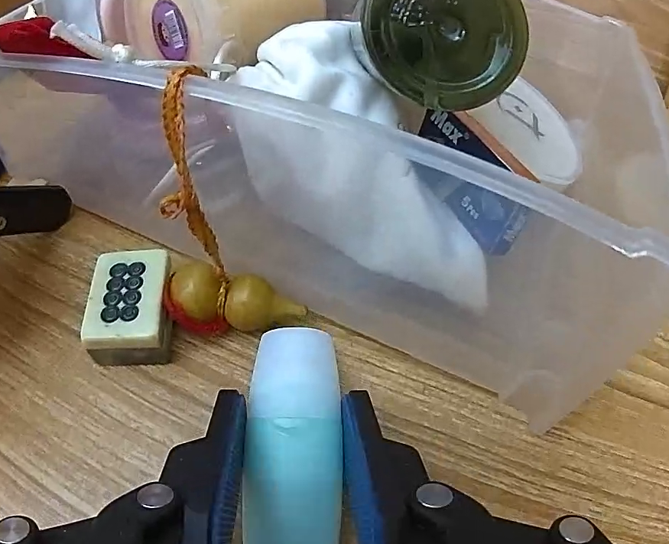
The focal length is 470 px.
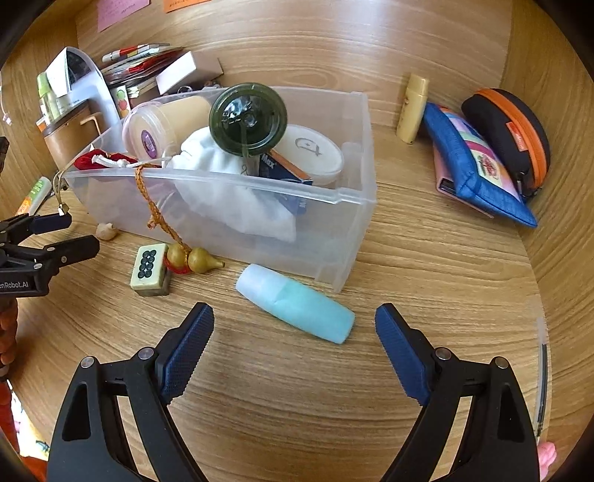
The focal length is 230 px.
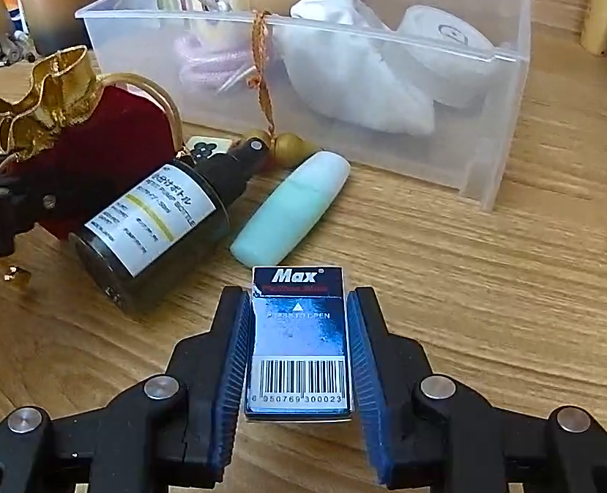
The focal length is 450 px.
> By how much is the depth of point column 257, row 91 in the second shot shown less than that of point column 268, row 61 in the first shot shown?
3.9 centimeters.
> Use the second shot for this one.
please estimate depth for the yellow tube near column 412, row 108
Approximately 22.6 centimeters.
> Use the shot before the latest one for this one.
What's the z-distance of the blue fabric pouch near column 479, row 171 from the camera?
Approximately 14.4 centimeters.
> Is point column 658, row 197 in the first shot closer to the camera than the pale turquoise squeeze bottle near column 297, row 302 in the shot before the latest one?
Yes.
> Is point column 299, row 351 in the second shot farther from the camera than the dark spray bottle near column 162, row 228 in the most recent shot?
No.
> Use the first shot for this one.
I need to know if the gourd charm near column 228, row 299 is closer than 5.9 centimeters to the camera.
No.
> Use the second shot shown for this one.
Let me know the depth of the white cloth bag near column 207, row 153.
Approximately 12.6 centimeters.
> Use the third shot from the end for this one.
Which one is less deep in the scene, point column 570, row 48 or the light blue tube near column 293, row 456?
The light blue tube near column 293, row 456.
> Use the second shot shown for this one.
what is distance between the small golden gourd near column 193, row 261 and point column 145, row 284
Approximately 3.7 centimeters.
